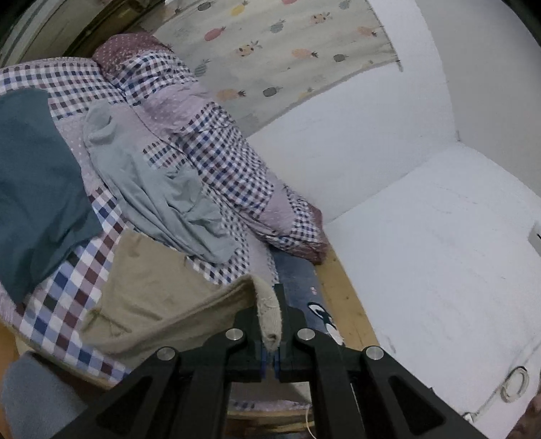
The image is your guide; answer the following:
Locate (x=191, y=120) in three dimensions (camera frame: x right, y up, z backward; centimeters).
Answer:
(-36.5, 46.9, -90.5)

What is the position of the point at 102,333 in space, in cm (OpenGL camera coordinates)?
(-29.0, -19.1, -25.8)

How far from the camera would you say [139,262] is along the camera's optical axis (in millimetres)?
423

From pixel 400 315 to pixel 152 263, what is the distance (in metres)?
1.394

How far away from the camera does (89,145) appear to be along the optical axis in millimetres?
417

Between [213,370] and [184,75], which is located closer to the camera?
[213,370]

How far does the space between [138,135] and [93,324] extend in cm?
70.6

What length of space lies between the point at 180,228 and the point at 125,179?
21.9cm

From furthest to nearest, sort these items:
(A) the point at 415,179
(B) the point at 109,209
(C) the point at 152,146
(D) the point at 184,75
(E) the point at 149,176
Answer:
(A) the point at 415,179 → (D) the point at 184,75 → (C) the point at 152,146 → (E) the point at 149,176 → (B) the point at 109,209

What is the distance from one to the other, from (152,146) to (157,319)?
677 millimetres

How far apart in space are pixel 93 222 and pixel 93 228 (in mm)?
14

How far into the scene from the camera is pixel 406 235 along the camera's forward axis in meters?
1.505

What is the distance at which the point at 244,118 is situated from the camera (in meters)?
1.423

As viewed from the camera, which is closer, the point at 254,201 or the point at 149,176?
the point at 149,176

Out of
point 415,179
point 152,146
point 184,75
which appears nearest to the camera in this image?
point 152,146

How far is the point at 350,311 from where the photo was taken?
129.0cm

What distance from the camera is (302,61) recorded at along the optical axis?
124.4 centimetres

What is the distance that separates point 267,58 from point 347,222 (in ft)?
4.990

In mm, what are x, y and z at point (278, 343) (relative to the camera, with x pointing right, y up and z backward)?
(3, -47, -74)

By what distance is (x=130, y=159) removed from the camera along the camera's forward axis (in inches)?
21.05

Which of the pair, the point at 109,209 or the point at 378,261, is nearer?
the point at 109,209

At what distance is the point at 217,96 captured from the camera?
4.277ft

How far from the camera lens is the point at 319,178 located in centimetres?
178.5
